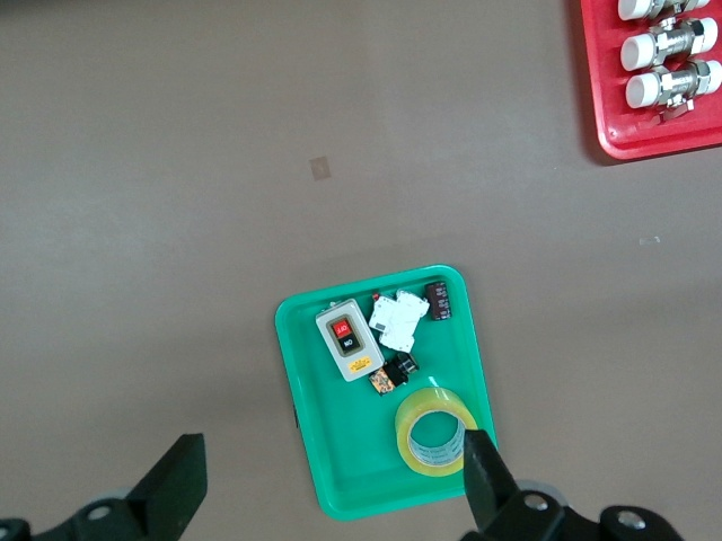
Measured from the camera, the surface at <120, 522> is 3.9 in away.
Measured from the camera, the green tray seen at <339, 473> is 25.3 in away.
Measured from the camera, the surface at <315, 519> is 25.6 in away.
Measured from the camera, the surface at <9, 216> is 23.6 in away.
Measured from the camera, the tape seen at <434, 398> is 23.3 in away.
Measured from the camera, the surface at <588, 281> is 24.4 in away.
